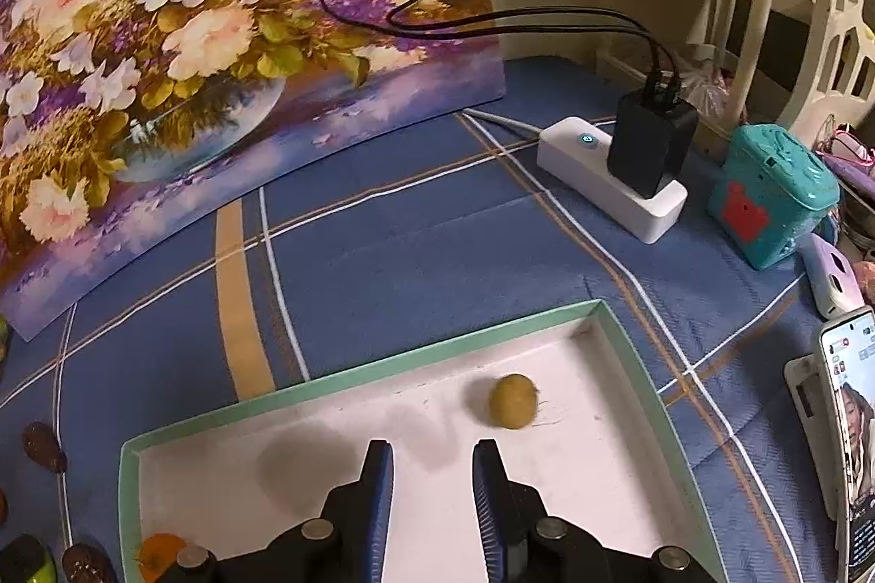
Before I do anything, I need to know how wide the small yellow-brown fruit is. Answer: around 0.025 metres
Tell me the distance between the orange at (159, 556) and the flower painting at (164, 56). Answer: around 0.345 metres
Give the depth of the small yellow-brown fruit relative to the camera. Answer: around 0.187 metres
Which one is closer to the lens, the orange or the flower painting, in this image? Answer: the orange
